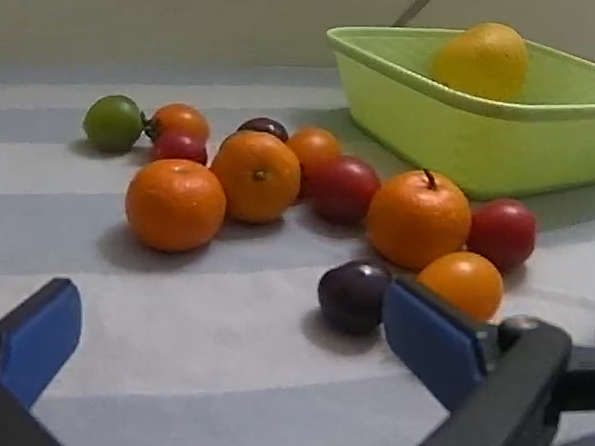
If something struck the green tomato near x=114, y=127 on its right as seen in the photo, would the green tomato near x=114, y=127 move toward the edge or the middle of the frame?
the edge

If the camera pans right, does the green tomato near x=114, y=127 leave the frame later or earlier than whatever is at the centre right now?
earlier

